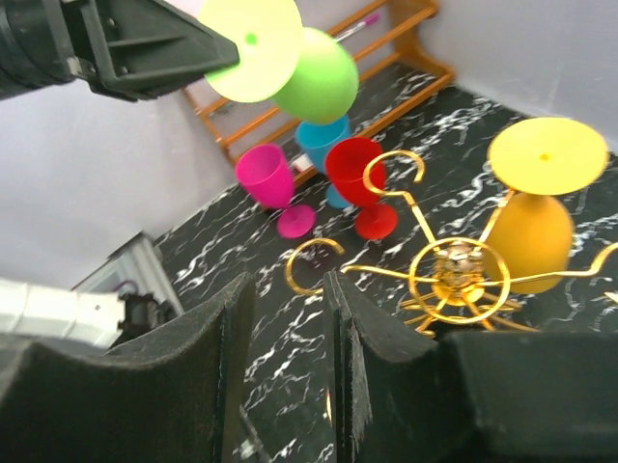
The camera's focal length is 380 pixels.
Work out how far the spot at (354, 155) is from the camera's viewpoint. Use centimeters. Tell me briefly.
57.9 cm from the camera.
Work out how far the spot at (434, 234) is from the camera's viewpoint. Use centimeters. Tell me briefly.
61.8 cm from the camera.
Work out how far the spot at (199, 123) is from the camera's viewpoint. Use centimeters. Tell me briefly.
76.9 cm from the camera.
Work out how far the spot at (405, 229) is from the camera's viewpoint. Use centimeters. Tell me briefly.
64.1 cm from the camera.
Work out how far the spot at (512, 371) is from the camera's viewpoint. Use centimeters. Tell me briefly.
3.2 cm from the camera.
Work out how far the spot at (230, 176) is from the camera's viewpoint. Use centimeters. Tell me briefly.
87.4 cm from the camera.
